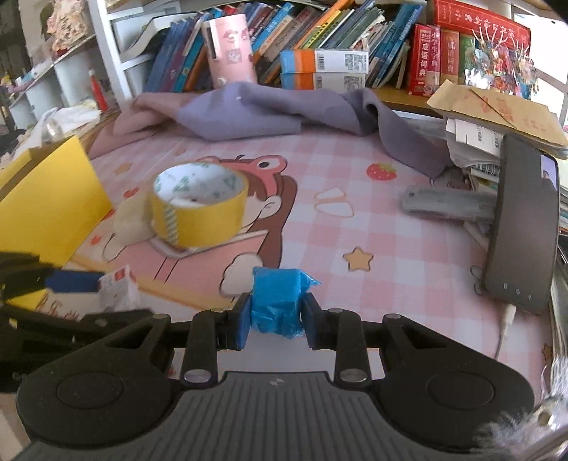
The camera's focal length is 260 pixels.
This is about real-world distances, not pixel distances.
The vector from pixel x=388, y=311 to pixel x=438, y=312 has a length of 41 mm.
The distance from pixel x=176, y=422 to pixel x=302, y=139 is 374 mm.
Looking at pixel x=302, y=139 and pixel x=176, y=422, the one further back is pixel x=302, y=139.
